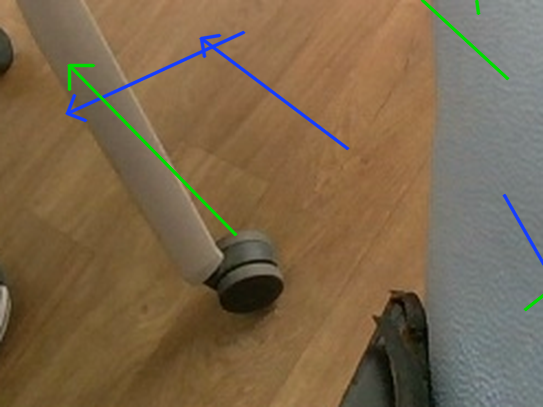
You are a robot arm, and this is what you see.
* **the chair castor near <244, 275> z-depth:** 64.9 cm
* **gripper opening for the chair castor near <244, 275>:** 5.7 cm
